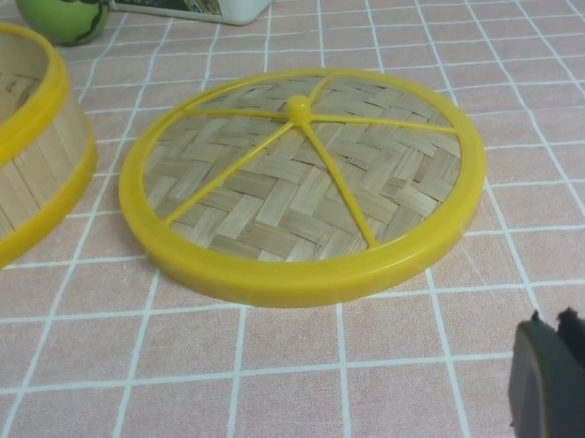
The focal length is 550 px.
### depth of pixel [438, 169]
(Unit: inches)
Along the camera's viewing axis, pixel [438, 169] is 12.3 inches out.

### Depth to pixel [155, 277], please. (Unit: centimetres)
Pixel [155, 277] sits 30.5 centimetres from the camera.

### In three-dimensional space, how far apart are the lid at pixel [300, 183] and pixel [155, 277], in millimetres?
A string stretched from the lid at pixel [300, 183] to pixel [155, 277] would measure 94 millimetres.

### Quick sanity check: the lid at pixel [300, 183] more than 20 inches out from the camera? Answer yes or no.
no

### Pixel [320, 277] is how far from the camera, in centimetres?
The distance between the lens and pixel [320, 277] is 26.9 centimetres.

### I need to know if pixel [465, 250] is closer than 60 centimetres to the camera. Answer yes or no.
yes

